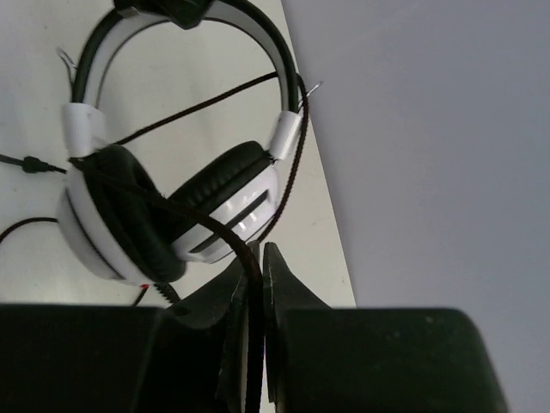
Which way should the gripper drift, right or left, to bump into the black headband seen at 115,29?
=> left
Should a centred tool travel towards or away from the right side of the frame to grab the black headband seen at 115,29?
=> away from
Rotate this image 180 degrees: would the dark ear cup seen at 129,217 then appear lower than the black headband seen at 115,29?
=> no
